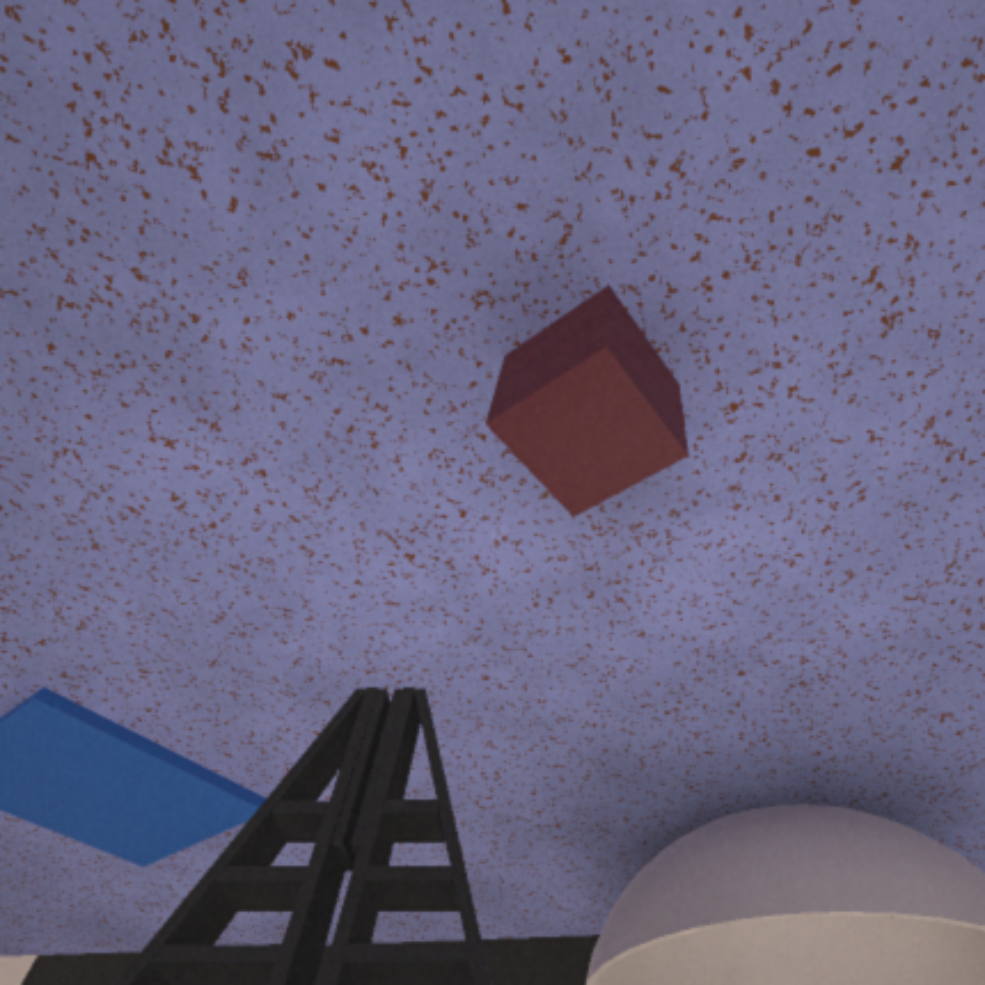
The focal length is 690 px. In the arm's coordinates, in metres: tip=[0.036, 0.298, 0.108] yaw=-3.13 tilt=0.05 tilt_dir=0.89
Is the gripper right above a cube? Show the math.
Cube: at (589, 406)
Going straight down, the gripper lands at: (486, 396)
Gap right in the image: about 0.028 m
Gap up in the image: about 0.017 m
Image right, in the arm's axes = (cos(yaw), sin(yaw)) = (cos(-3.13), sin(-3.13)) = (-1.000, -0.012)
Image up, in the arm's axes = (-sin(yaw), cos(yaw)) = (0.012, -1.000)
Move = gap right * image right + gap up * image up = 0.028 * (-1.000, -0.012) + 0.017 * (0.012, -1.000) = (-0.028, -0.017) m
Goal = tip + move = (0.036, 0.298) + (-0.028, -0.017) = (0.008, 0.281) m
Distance to move = sqrt((-0.028)^2 + (-0.017)^2) = 0.033 m
Lined up (within 0.02 m)? 0.033 >= 0.02, so no
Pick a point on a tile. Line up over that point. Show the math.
Tile: at (92, 782)
Going straight down, the gripper lands at: (486, 396)
Gap right in the image: about -0.194 m
Gap up in the image: about -0.195 m
Image right, in the arm's axes = (cos(yaw), sin(yaw)) = (cos(-3.13), sin(-3.13)) = (-1.000, -0.012)
Image up, in the arm's axes = (-sin(yaw), cos(yaw)) = (0.012, -1.000)
Move = gap right * image right + gap up * image up = -0.194 * (-1.000, -0.012) + (-0.195) * (0.012, -1.000) = (0.192, 0.197) m
Goal = tip + move = (0.036, 0.298) + (0.192, 0.197) = (0.228, 0.495) m
Distance to move = sqrt(0.192^2 + 0.197^2) = 0.275 m
Lined up before moving (within 0.02 m)? 0.275 >= 0.02, so no
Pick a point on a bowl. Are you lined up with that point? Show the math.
Bowl: at (816, 960)
Going straight down, the gripper lands at: (486, 396)
Gap right in the image: about 0.145 m
Gap up in the image: about -0.323 m
Image right, in the arm's axes = (cos(yaw), sin(yaw)) = (cos(-3.13), sin(-3.13)) = (-1.000, -0.012)
Image up, in the arm's axes = (-sin(yaw), cos(yaw)) = (0.012, -1.000)
Move = gap right * image right + gap up * image up = 0.145 * (-1.000, -0.012) + (-0.323) * (0.012, -1.000) = (-0.149, 0.321) m
Goal = tip + move = (0.036, 0.298) + (-0.149, 0.321) = (-0.113, 0.619) m
Distance to move = sqrt((-0.149)^2 + 0.321^2) = 0.354 m
Lined up (within 0.02 m)? 0.354 >= 0.02, so no
